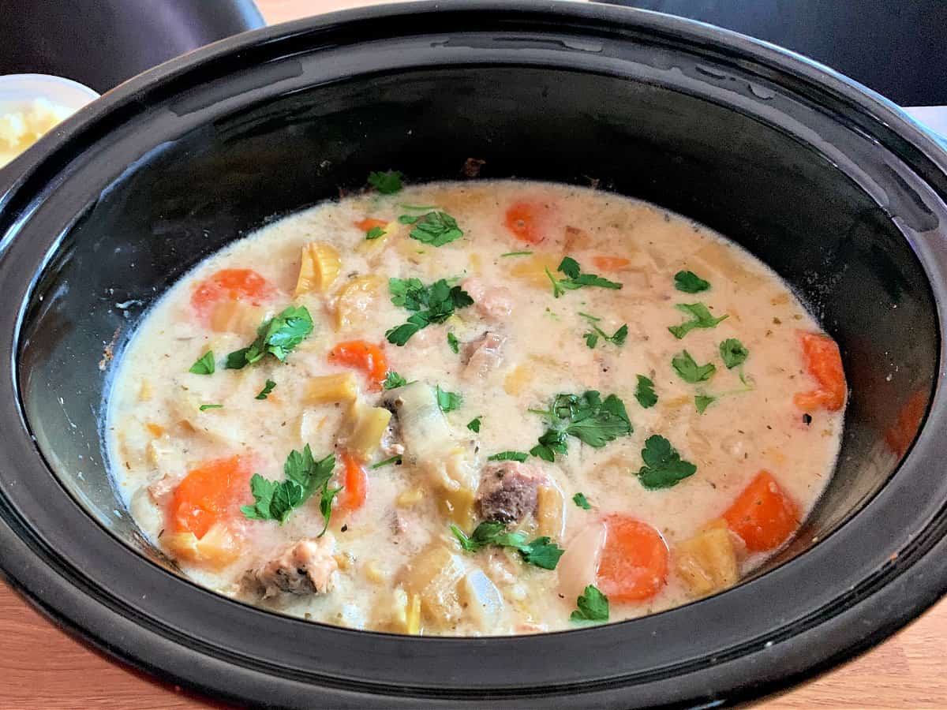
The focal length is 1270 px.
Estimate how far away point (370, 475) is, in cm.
43.7
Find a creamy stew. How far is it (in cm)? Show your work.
Location: (477, 410)
Edge pixels: (108, 421), (841, 398)
Span in pixels = sqrt((841 - 108)^2 + (421 - 398)^2) = 733 px
Real span: about 26.6 cm
Distance from the camera = focal length * real span / span in pixels = 1270 * 26.6 / 733 = 46.1 cm
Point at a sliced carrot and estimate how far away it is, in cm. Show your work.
Location: (631, 559)
Edge pixels: (629, 517), (634, 600)
Span in pixels = sqrt((634 - 629)^2 + (600 - 517)^2) = 83 px
Real span: about 2.7 cm
Distance from the camera = focal length * real span / span in pixels = 1270 * 2.7 / 83 = 41.3 cm
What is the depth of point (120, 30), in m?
0.590
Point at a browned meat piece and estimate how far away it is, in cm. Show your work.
Location: (297, 569)
Edge pixels: (245, 588), (335, 558)
Span in pixels = sqrt((335 - 245)^2 + (588 - 558)^2) = 95 px
Real span: about 2.9 cm
Distance from the camera = focal length * real span / span in pixels = 1270 * 2.9 / 95 = 38.8 cm
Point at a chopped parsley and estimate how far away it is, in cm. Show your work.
Location: (510, 539)
Edge pixels: (451, 528), (560, 555)
Span in pixels = sqrt((560 - 451)^2 + (555 - 528)^2) = 112 px
Real span: about 3.7 cm
Distance from the camera = focal length * real span / span in pixels = 1270 * 3.7 / 112 = 42.0 cm
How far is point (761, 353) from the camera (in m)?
0.484
